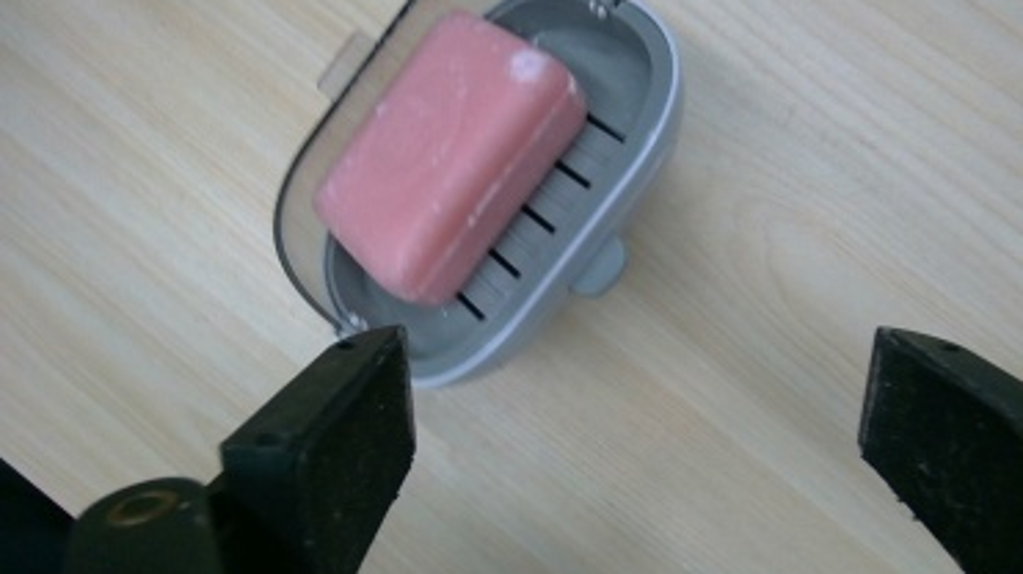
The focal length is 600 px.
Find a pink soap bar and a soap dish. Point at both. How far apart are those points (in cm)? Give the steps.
Pink soap bar: at (472, 122), depth: about 15.9 cm
Soap dish: at (558, 252), depth: about 17.7 cm
Offset in the image plane: about 3.9 cm
Depth offset = 17.7 - 15.9 = 1.8 cm
Total distance = sqrt(offset in the image plane^2 + depth offset^2) = sqrt(3.9^2 + 1.8^2) = 4.3 cm
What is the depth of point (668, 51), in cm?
16.8
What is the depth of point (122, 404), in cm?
23.4
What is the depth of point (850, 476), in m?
0.216
